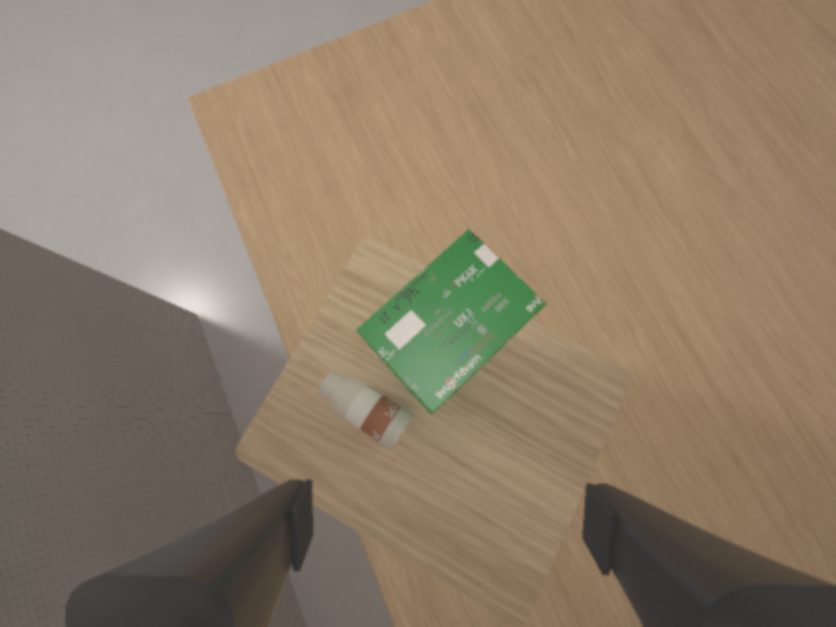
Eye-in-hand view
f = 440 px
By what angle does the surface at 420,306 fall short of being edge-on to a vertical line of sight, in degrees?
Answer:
approx. 90°
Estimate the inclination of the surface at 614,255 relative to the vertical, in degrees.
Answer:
approx. 90°
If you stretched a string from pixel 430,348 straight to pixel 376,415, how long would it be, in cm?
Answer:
approx. 21 cm
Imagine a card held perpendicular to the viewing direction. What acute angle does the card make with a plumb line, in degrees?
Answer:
approx. 77°
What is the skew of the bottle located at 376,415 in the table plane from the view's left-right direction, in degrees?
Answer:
approx. 33°
